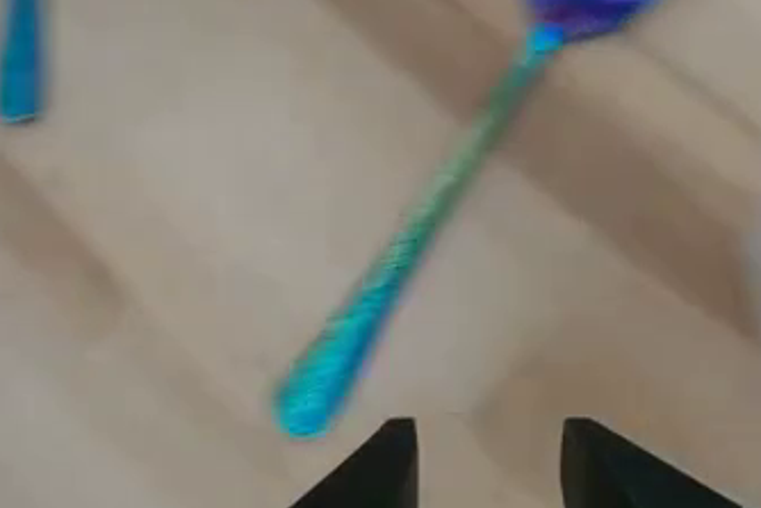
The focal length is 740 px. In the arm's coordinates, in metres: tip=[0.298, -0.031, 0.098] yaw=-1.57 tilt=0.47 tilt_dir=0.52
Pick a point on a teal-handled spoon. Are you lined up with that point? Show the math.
Teal-handled spoon: at (322, 379)
Where the gripper would land: (559, 398)
Error right in the picture ~ -0.072 m
Error up in the picture ~ 0.005 m
Picture right, in the arm's axes = (cos(yaw), sin(yaw)) = (cos(-1.57), sin(-1.57)) = (0.001, -1.000)
Picture up, in the arm's axes = (-sin(yaw), cos(yaw)) = (1.000, 0.001)
Move = error right * picture right + error up * picture up = -0.072 * (0.001, -1.000) + 0.005 * (1.000, 0.001) = (0.005, 0.072) m
New position = tip + move = (0.298, -0.031) + (0.005, 0.072) = (0.303, 0.041) m
Distance to move = sqrt(0.005**2 + 0.072**2) = 0.072 m
Lined up (within 0.02 m)? 0.072 >= 0.02, so no
